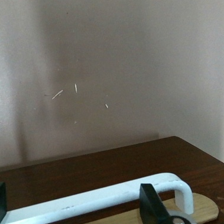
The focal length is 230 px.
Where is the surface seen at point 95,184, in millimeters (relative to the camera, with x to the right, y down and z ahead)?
(-17, 74, 235)

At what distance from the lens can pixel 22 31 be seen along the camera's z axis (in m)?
0.245

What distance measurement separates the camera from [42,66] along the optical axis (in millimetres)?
261

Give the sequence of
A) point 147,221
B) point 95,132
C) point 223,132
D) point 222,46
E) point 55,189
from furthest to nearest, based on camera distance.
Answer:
point 223,132, point 222,46, point 95,132, point 55,189, point 147,221

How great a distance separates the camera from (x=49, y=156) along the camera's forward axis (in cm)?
28.9

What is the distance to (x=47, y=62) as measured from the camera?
0.263 metres

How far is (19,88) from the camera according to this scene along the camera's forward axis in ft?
0.848

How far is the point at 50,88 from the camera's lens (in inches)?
10.66

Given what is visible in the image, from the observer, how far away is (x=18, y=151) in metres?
0.274

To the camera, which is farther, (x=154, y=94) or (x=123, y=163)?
(x=154, y=94)

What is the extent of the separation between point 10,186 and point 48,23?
0.185m

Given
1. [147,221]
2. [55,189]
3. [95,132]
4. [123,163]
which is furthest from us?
[95,132]

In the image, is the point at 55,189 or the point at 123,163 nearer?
the point at 55,189

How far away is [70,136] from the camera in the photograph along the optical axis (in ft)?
0.960

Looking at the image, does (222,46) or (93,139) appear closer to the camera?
(93,139)

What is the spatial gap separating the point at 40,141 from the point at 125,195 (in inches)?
6.09

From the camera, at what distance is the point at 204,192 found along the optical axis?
221 mm

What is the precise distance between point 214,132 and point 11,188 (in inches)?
11.72

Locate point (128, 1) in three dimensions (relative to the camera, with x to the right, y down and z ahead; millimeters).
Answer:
(20, -136, 278)

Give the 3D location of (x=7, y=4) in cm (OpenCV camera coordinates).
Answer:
(-11.4, -11.8, 23.4)

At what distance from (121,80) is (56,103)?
88 millimetres

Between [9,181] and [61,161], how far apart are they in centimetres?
6.4

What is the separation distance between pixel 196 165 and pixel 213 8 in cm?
21.1
